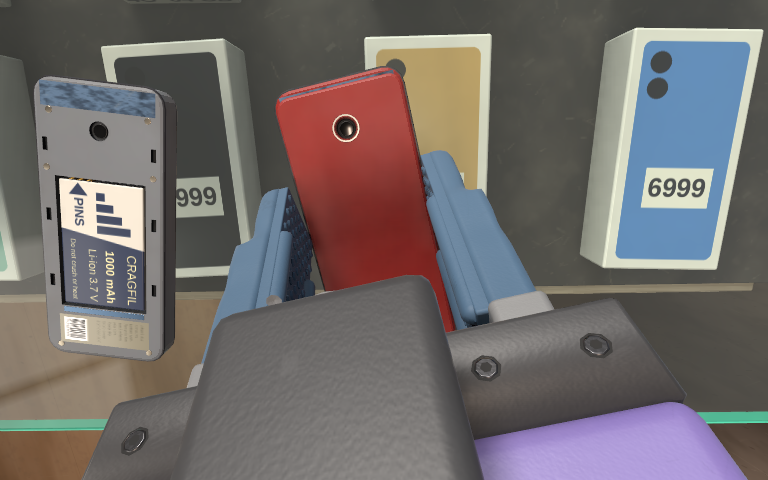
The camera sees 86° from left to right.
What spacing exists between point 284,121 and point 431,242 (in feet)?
0.239

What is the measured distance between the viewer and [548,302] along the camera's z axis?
85mm

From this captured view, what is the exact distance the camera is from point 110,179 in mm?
164

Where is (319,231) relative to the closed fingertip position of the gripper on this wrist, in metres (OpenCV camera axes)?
(-0.017, 0.011, 0.006)

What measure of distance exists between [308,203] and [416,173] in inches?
1.71

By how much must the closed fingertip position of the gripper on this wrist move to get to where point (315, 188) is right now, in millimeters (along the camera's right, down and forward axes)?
(-18, -5, 3)

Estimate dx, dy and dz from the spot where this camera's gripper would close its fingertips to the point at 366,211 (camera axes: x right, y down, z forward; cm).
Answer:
(0.1, 0.3, 0.5)

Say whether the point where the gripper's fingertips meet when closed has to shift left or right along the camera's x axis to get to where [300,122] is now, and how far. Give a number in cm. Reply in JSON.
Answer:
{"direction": "left", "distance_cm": 2.3}

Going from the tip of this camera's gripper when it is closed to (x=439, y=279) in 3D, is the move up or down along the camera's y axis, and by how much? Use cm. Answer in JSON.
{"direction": "down", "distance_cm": 3.1}

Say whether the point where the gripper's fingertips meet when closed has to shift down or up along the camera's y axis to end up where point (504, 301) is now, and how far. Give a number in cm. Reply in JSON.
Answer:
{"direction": "down", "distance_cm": 2.8}

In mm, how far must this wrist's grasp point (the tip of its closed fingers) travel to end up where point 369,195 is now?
5

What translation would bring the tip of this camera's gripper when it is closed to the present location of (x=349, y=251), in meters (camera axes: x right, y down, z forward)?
(-0.006, 0.019, 0.008)

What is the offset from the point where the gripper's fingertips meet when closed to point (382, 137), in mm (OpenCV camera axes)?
(7, -24, -2)

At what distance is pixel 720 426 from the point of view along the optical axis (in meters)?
0.585

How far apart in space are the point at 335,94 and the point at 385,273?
7.1 cm

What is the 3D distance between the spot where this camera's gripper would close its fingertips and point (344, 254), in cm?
2.3

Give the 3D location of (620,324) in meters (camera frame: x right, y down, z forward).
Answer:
(0.039, 0.014, 0.068)

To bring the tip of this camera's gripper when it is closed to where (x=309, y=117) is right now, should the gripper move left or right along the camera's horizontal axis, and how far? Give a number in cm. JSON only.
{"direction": "left", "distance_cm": 2.0}

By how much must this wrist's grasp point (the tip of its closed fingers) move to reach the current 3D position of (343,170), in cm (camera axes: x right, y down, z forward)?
(-0.7, -1.2, 0.1)

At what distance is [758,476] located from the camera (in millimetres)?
500
